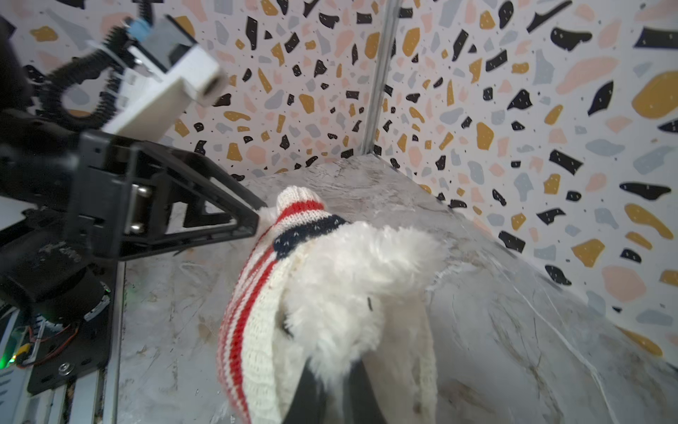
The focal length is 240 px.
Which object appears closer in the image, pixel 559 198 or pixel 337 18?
pixel 559 198

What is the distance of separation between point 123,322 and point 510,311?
629mm

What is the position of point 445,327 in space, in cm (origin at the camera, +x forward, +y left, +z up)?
(39.1, -18.3, -18.1)

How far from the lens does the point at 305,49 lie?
0.633 metres

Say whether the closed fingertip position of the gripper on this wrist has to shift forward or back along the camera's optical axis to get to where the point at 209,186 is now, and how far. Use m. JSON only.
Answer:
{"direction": "forward", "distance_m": 0.060}

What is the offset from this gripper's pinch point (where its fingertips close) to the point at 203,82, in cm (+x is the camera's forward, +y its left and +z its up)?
(7.5, 9.1, 13.5)

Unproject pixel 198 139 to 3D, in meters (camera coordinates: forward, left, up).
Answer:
(0.607, 0.343, 0.167)

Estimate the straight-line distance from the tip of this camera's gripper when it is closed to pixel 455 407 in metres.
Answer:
0.327

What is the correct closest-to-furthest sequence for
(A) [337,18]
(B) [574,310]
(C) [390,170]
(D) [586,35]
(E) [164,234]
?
(E) [164,234] → (D) [586,35] → (B) [574,310] → (A) [337,18] → (C) [390,170]

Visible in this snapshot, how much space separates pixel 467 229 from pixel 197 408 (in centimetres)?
60.6

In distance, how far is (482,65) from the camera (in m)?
0.539

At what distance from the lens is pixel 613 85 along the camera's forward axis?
1.273 feet

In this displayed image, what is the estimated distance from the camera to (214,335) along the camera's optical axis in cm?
34.6

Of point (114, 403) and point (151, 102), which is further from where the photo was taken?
point (114, 403)

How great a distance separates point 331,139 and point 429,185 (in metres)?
0.351

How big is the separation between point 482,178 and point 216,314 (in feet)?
2.089

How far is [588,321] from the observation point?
1.402ft

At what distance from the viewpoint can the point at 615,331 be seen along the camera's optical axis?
42.3 cm

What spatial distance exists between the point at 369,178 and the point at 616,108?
1.618ft

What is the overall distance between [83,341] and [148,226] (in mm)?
313

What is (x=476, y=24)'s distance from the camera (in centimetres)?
52.8

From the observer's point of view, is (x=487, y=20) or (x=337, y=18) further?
(x=337, y=18)

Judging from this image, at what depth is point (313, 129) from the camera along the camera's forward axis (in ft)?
2.506

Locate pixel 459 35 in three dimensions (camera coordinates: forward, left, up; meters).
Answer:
(0.562, -0.298, 0.385)

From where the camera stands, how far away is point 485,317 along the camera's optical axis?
0.412 meters

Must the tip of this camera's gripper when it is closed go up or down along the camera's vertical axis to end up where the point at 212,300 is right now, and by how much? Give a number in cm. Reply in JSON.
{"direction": "down", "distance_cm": 8.7}

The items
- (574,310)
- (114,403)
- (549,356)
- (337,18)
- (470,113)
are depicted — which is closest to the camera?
(114,403)
